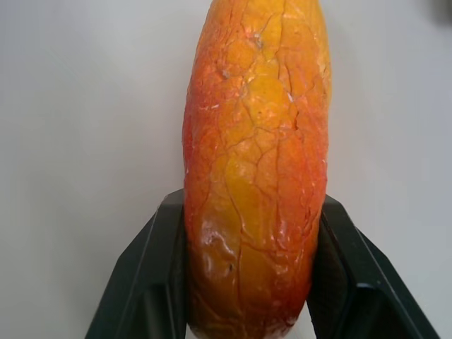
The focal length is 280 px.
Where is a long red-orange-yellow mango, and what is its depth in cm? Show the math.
Location: (255, 133)
Endpoints: (186, 169), (326, 169)
Size in the image = 326 − 186 = 140 px
Real size ≈ 3.3 cm
Distance = focal length × real size / size in the image = 280 × 3.3 / 140 = 6.6 cm
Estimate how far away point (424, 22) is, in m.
0.12
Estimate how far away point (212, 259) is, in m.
0.06
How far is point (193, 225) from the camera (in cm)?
6.3
